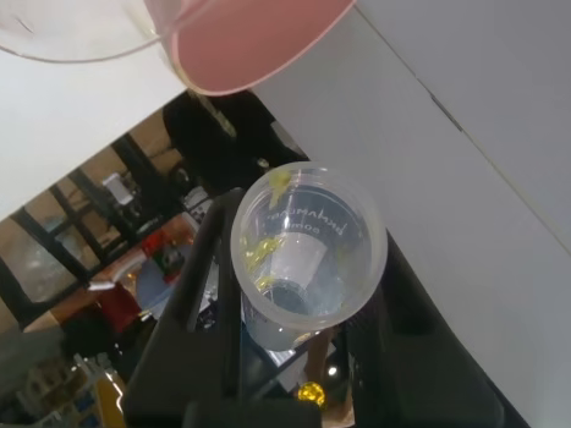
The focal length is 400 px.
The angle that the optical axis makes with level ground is 4 deg.
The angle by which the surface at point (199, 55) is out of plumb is 10 deg.
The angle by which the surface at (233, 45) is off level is 79 deg.
